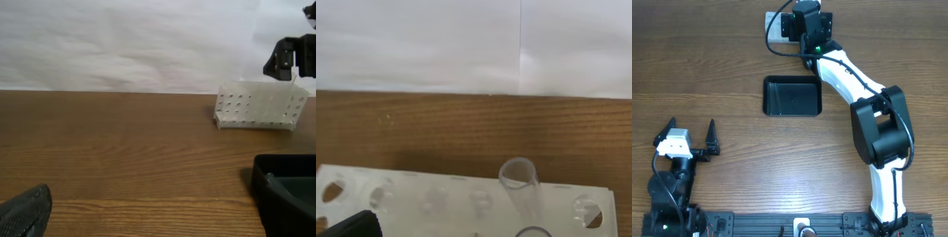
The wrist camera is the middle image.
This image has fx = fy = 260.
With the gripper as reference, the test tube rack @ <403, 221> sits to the left.
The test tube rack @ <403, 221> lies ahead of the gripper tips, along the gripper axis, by 39 mm.
